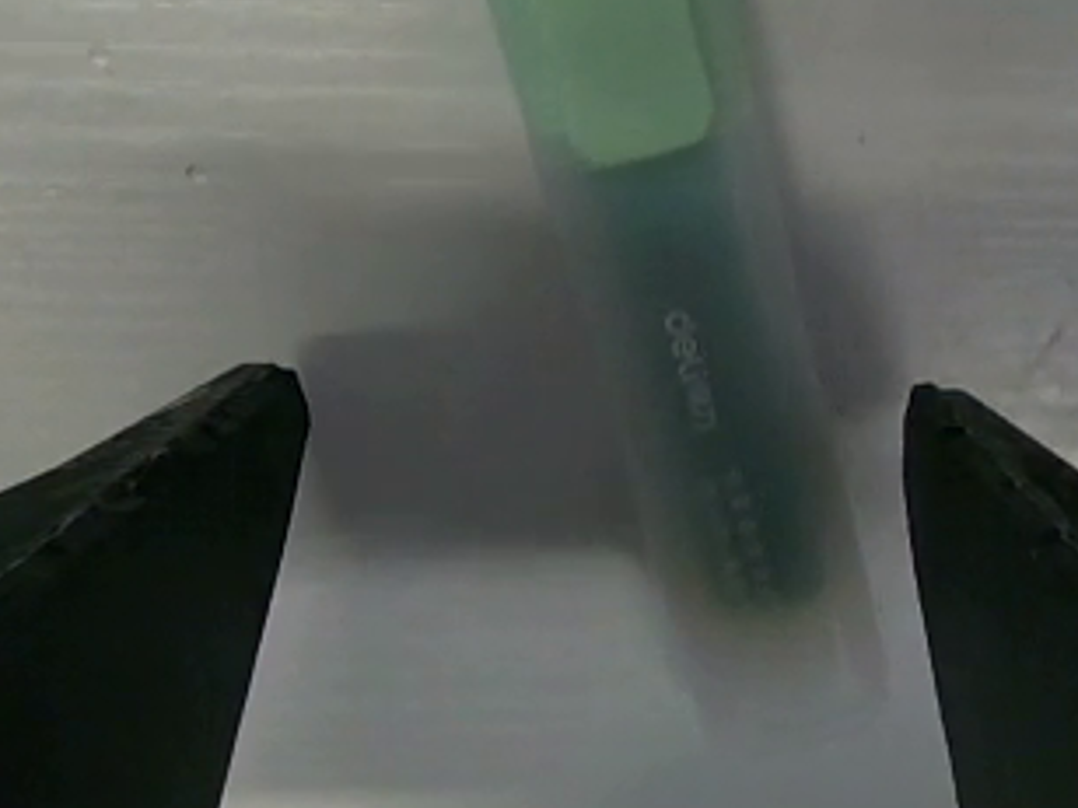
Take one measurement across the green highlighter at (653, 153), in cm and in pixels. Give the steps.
Real span ≈ 2.4 cm
Opposite edges: (546, 184), (762, 122)
Span in the image = √((762 − 546)² + (184 − 122)²) = 225 px
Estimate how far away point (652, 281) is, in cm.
14.4
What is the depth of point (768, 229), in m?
0.151
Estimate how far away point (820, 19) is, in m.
0.149
